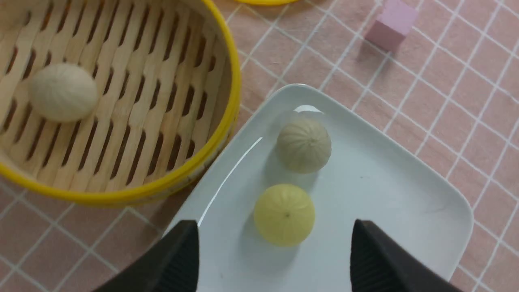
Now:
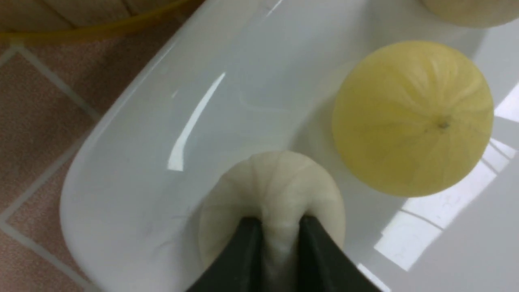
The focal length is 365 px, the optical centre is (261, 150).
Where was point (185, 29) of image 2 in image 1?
[191, 193]
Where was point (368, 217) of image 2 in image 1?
[281, 259]
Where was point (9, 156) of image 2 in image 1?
[126, 252]
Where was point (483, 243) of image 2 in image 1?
[341, 266]
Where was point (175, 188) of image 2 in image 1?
hidden
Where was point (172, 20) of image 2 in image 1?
[186, 187]
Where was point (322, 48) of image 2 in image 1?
[248, 188]
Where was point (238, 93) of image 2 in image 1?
[215, 212]
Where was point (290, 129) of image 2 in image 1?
[239, 224]
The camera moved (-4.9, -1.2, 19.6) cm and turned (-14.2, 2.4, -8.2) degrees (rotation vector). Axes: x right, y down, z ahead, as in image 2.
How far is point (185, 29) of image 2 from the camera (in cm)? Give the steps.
In image 1: (191, 193)
Lens distortion: small
Corrected for the turn = (191, 193) rotated by (14.2, -2.4, 8.2) degrees = (176, 91)
Disparity in y = 91 - 29 = 62 px
Pixels from centre = 91 - 150 = -59 px
Depth = (focal length * move down - pixels from centre * move ahead) / disparity = (365 * (-1.2) - (-59) * 19.6) / 62 = (-438 - (-1156.4)) / 62 = 718.4 / 62 = 11.6 cm
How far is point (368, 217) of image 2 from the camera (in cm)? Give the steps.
In image 1: (281, 259)
Lens distortion: small
Corrected for the turn = (281, 259) rotated by (14.2, -2.4, 8.2) degrees = (256, 166)
Disparity in x = 256 - 368 = -112 px
Pixels from centre = 256 - 261 = -5 px
Depth = (focal length * move right - pixels from centre * move ahead) / disparity = (365 * (-4.9) - (-5) * 19.6) / (-112) = (-1788.5 - (-98)) / (-112) = -1690.5 / (-112) = 15.1 cm
